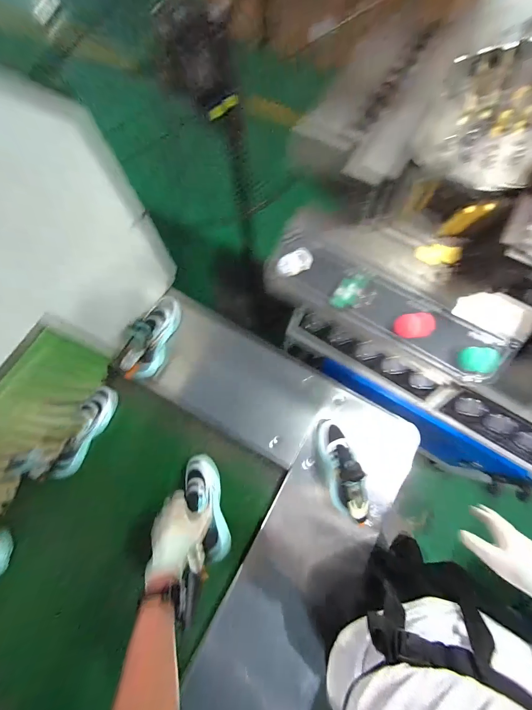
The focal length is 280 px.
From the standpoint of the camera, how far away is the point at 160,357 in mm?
744

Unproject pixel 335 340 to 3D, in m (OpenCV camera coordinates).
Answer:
(0.194, -0.040, 0.791)

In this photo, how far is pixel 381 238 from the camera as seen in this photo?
51.5 centimetres

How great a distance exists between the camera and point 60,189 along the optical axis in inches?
21.87

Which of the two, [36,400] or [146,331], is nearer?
[36,400]

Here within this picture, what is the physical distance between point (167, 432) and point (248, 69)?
1.839 metres

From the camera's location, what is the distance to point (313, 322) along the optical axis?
2.609 ft

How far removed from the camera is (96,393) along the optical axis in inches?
27.38

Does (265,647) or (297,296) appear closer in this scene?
(297,296)

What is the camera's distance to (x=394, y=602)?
0.443 meters

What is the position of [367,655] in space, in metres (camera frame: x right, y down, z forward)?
(0.144, 0.427, 0.402)

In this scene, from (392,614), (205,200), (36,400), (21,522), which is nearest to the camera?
(392,614)

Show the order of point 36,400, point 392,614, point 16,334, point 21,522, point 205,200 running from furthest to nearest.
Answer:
1. point 205,200
2. point 21,522
3. point 36,400
4. point 16,334
5. point 392,614

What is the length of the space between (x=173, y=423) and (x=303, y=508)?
48.7cm

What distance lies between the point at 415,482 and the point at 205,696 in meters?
1.167

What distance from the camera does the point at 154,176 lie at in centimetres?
90.5

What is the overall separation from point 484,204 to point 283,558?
82.4 cm

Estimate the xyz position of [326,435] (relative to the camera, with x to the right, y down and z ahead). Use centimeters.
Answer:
(14.0, 18.7, 65.8)

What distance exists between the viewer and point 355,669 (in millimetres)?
403

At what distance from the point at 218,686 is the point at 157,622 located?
346mm

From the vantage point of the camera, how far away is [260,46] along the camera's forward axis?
1.445 metres

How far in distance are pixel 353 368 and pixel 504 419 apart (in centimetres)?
38.6

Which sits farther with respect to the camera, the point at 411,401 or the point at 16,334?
the point at 411,401
